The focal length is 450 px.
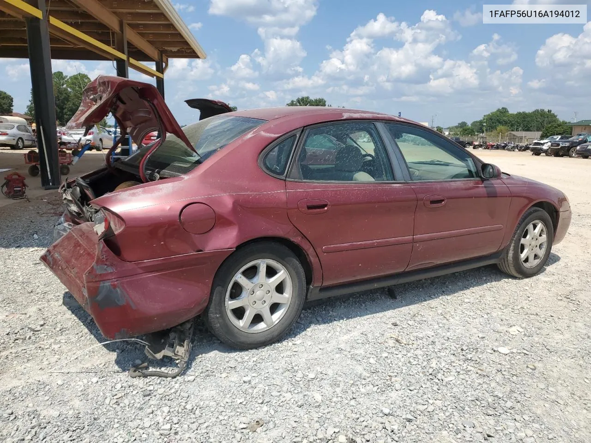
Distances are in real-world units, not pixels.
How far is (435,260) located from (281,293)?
1.45 meters

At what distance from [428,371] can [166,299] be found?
1.71 metres

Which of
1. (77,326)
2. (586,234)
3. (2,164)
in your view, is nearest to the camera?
(77,326)

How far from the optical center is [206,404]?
249 cm

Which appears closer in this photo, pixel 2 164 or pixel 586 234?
pixel 586 234

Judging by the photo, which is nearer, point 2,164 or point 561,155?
point 2,164

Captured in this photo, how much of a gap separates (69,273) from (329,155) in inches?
77.1

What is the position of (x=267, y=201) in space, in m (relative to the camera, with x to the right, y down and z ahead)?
(-0.18, -0.13, 2.90)

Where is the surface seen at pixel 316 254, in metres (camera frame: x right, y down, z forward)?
(0.14, 0.23, 3.12)

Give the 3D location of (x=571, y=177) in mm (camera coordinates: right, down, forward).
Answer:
(9174, -1451, 14852)

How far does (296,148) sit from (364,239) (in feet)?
2.77

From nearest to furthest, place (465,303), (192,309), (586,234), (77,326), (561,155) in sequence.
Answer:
1. (192,309)
2. (77,326)
3. (465,303)
4. (586,234)
5. (561,155)

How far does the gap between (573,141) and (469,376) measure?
35.4 metres

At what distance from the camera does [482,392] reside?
2666 millimetres

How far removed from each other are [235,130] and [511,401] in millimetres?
2504

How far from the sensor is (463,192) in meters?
3.81

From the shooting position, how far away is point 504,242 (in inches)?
168

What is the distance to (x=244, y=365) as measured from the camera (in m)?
2.87

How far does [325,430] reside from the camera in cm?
231

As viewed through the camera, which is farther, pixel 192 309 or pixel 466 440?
pixel 192 309

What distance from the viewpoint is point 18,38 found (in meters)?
16.1

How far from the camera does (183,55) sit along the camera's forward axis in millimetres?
17812

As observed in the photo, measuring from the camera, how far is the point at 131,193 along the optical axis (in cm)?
262
